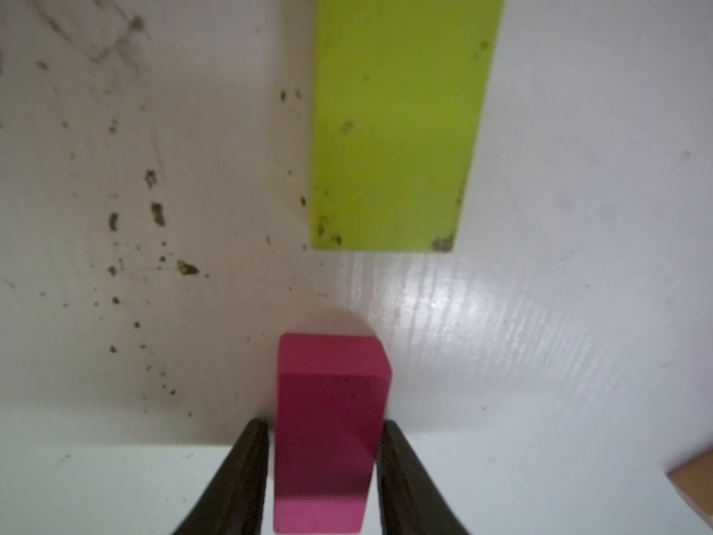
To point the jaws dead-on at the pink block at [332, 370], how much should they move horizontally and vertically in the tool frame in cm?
Right 0.2 centimeters, up 3.5 centimeters
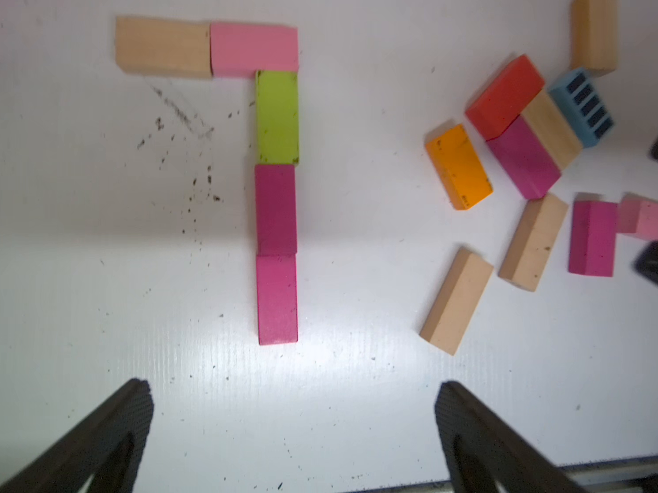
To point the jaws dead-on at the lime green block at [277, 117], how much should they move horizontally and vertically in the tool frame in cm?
Left 1.3 centimeters, up 6.0 centimeters
